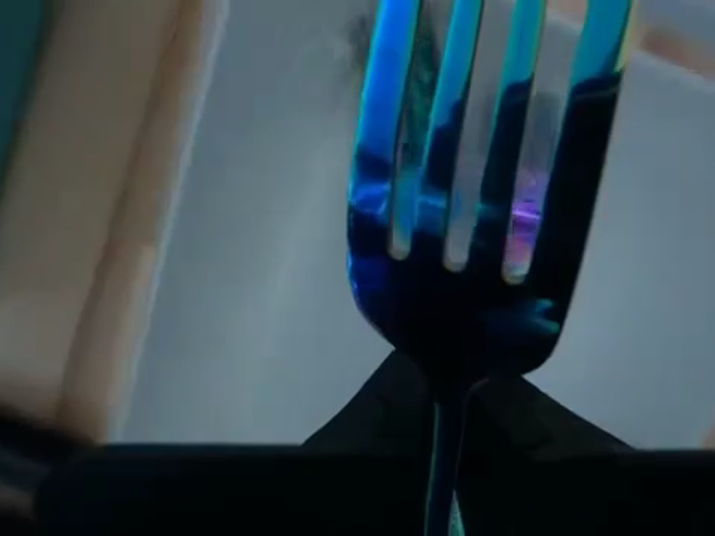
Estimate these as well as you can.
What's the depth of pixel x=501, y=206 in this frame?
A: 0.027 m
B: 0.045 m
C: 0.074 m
C
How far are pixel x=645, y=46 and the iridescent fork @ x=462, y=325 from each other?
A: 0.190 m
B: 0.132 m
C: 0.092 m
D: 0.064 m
B
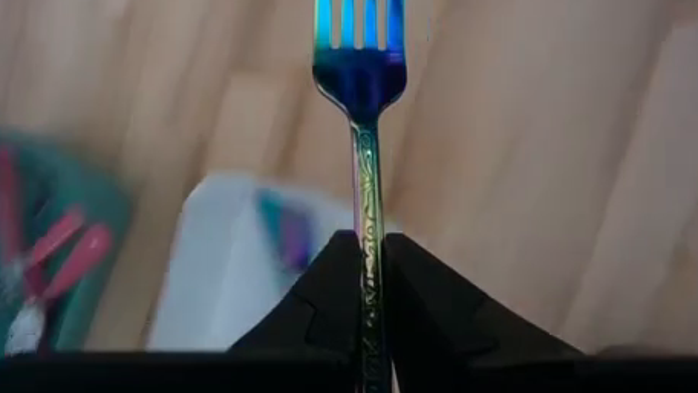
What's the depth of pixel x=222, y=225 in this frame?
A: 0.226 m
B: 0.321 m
B
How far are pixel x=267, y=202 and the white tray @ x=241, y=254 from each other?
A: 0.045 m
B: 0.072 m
B
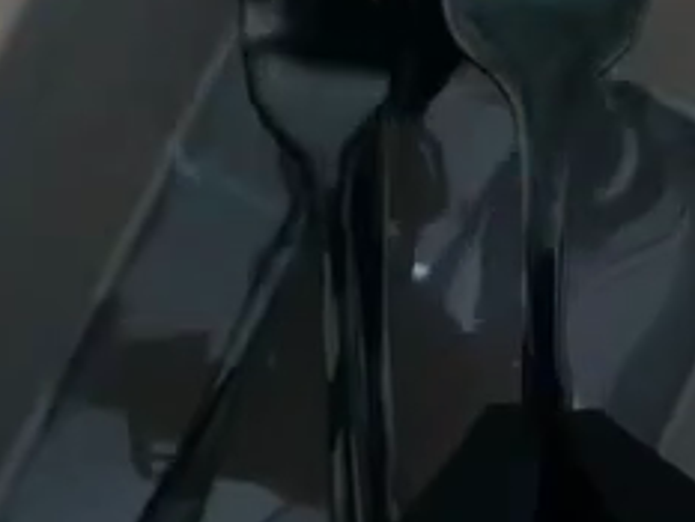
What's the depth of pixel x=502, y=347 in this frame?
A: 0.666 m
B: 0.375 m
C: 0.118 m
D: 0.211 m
D
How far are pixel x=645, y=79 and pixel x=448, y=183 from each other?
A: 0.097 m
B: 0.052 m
B
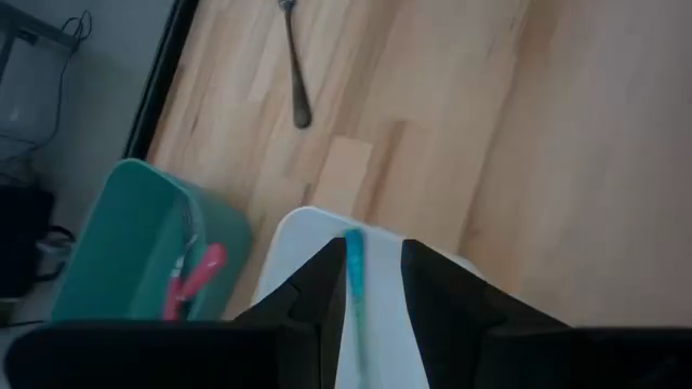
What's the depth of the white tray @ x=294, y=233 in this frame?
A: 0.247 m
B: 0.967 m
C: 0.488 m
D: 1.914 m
A
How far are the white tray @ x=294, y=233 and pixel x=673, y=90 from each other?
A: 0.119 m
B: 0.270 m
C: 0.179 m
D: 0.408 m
B
